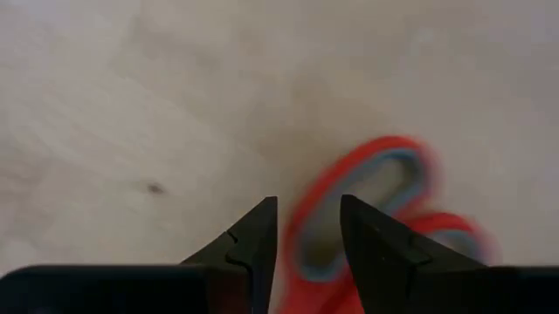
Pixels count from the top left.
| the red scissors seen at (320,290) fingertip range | 0.037 m |
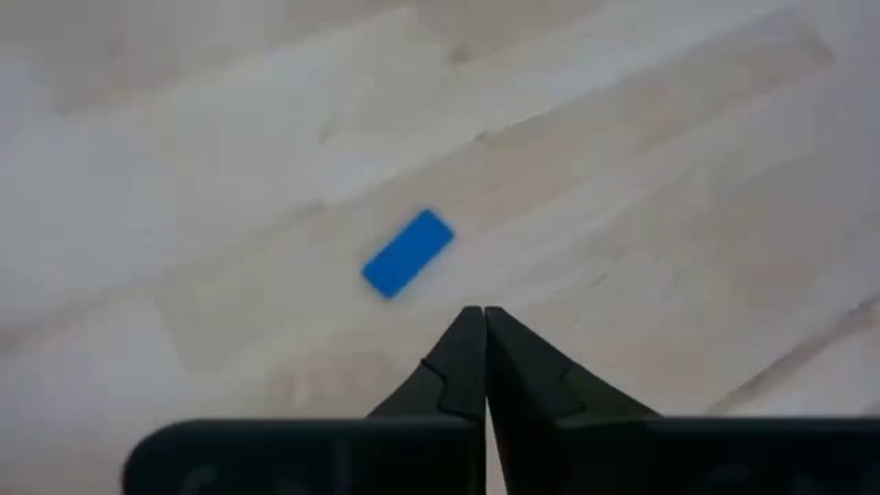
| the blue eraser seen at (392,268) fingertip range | 0.120 m |
